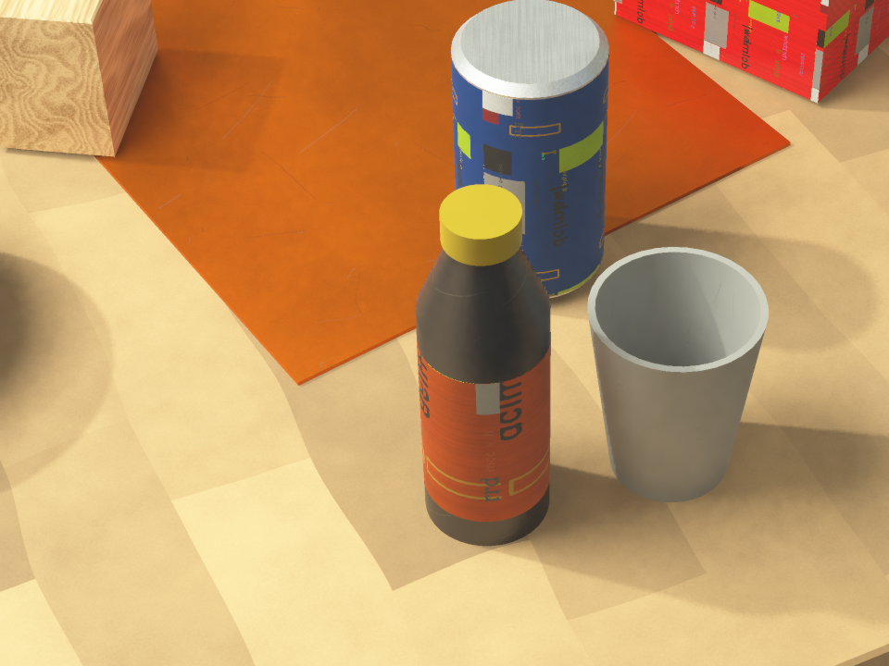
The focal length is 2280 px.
[request] Please give distance of the spot at (x=165, y=610) from the can @ (x=537, y=128).
1. 12.4 centimetres
2. 49.3 centimetres
3. 24.8 centimetres
4. 6.2 centimetres
[reply] 3. 24.8 centimetres
[request] Give me the depth of the cup @ (x=666, y=405).
1. 87.8 centimetres
2. 49.4 centimetres
[reply] 1. 87.8 centimetres
[request] Give me the range from the camera to the bottle @ (x=484, y=374).
1. 84.6 centimetres
2. 21.9 centimetres
3. 53.9 centimetres
4. 34.4 centimetres
[reply] 1. 84.6 centimetres
[request] closer one? the spot at (x=539, y=67) / the spot at (x=732, y=17)
1. the spot at (x=732, y=17)
2. the spot at (x=539, y=67)
[reply] 2. the spot at (x=539, y=67)
